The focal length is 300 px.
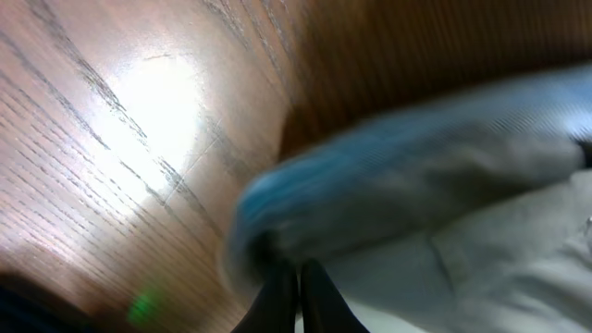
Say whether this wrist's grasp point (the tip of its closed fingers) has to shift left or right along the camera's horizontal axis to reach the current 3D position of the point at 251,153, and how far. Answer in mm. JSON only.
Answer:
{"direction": "left", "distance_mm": 24}

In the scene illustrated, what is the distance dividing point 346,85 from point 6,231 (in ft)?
0.656

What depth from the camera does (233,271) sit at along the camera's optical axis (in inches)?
7.48

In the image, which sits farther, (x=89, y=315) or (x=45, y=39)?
(x=89, y=315)

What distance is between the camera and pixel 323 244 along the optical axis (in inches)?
7.19

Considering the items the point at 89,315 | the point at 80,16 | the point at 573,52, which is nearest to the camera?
the point at 80,16

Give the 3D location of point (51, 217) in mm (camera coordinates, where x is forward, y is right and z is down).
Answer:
(163, -136, 28)

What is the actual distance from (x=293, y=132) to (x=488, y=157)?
0.344 feet

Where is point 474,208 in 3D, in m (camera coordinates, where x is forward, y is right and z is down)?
(0.171, 0.100, 0.024)

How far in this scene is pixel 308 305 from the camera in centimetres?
6.6

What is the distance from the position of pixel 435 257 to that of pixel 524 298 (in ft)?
0.241

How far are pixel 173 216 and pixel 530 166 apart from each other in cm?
19.9

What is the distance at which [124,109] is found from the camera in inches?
5.51

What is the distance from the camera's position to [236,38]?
131 mm

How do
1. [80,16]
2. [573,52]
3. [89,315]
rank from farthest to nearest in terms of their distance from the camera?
[89,315] > [573,52] > [80,16]

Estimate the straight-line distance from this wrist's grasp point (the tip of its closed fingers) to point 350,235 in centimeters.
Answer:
9.0

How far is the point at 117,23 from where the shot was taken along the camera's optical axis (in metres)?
0.123

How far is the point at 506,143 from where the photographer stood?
0.156 meters

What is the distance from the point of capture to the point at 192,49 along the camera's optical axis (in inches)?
5.15

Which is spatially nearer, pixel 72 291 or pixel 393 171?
pixel 393 171

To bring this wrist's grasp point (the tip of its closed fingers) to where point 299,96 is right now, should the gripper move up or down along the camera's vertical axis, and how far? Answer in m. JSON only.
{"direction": "up", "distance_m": 0.068}

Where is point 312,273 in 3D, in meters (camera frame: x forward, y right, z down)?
(0.080, 0.003, 0.028)

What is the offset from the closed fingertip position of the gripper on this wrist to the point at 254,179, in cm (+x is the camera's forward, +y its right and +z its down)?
(6.9, -2.3, -2.7)

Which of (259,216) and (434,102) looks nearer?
(434,102)

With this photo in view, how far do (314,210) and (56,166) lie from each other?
0.136 metres

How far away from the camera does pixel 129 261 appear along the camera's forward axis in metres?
0.183

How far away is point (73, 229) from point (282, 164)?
4.91 inches
